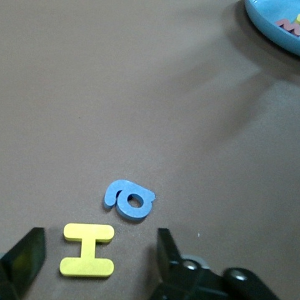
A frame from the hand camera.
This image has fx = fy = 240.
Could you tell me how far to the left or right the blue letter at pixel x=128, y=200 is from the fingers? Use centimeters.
right by 1.9
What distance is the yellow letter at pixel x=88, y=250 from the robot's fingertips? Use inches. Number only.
0.8
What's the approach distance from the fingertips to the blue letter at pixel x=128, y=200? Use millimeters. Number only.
11
